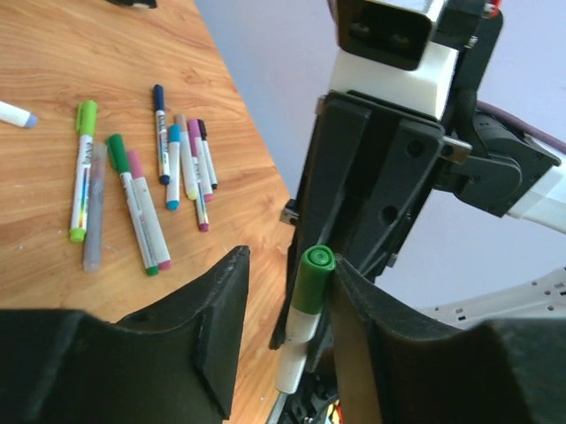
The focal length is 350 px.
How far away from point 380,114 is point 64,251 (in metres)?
0.236

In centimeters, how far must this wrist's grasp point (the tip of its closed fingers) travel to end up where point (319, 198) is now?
3.7

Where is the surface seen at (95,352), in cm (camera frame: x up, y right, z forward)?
(-1.4, -2.0, 3.6)

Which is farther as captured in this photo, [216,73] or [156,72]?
[216,73]

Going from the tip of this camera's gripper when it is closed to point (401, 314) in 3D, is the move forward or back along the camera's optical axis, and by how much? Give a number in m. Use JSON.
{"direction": "back", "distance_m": 0.068}

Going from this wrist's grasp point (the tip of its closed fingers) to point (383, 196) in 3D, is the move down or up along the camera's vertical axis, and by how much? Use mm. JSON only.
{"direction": "up", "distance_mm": 27}

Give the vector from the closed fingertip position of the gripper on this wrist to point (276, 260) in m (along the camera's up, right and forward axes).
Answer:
(-0.051, -0.018, 0.384)

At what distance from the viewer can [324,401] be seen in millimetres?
450

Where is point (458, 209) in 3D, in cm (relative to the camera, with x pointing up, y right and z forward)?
(1.1, 33.8, 68.3)

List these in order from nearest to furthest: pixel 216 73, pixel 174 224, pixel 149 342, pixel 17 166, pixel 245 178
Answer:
pixel 149 342 < pixel 17 166 < pixel 174 224 < pixel 245 178 < pixel 216 73

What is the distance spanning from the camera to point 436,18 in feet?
0.430

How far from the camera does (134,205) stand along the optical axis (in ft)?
1.034

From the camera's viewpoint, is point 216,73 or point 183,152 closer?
point 183,152

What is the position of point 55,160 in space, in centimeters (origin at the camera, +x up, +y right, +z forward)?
(4.4, -18.6, 27.2)

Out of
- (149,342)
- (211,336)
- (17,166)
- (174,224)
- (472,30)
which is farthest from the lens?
(174,224)

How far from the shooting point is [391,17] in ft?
0.450

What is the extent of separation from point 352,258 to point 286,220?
0.246 feet

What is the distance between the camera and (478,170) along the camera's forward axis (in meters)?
0.233

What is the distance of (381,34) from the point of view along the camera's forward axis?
148 millimetres

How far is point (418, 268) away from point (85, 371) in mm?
764

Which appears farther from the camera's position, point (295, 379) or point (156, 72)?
point (156, 72)

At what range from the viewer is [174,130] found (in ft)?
1.365

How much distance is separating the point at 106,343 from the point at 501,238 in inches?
30.44

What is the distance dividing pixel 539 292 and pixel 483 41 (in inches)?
11.68

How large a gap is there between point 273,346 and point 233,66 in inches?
26.65

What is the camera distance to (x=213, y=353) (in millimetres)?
75

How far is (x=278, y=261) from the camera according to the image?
0.538 m
